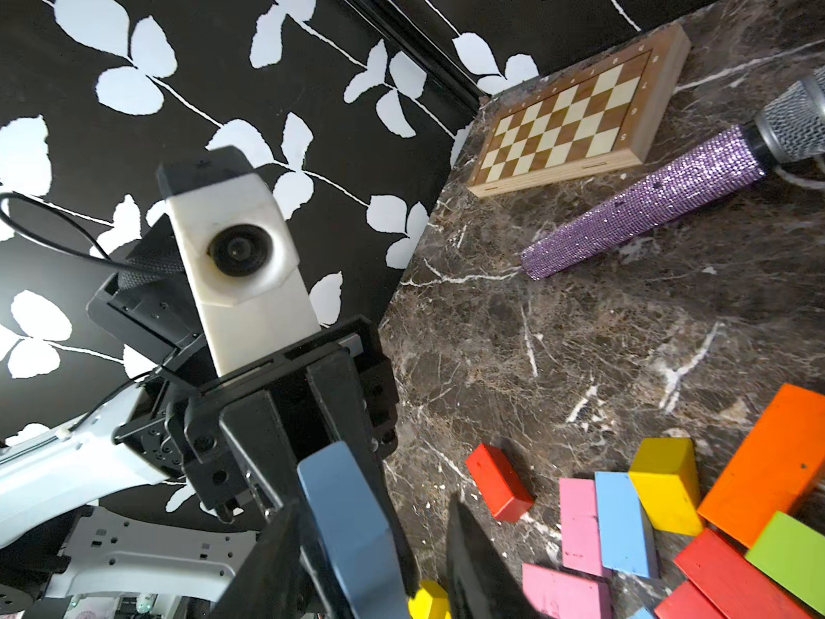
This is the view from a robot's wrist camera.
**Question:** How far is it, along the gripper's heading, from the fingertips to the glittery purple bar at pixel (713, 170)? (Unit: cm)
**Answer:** ~21 cm.

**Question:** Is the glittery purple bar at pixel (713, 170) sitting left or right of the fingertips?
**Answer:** Right.

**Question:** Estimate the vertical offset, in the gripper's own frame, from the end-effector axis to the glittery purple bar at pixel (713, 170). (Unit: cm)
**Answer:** Up by 6 cm.

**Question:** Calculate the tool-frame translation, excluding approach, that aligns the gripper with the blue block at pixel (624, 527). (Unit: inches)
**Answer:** Right by 7 in / down by 6 in.

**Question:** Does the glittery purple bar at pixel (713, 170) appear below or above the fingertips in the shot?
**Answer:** Above.

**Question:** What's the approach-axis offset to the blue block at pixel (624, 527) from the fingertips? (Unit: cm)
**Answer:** ~9 cm.

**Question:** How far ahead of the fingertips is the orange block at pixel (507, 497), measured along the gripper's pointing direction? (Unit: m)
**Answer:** ~0.15 m.

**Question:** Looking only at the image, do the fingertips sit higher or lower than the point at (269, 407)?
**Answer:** Lower.

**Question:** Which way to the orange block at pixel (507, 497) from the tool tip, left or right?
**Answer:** Right.

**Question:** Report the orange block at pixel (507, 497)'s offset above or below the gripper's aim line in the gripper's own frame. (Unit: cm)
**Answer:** Down by 18 cm.

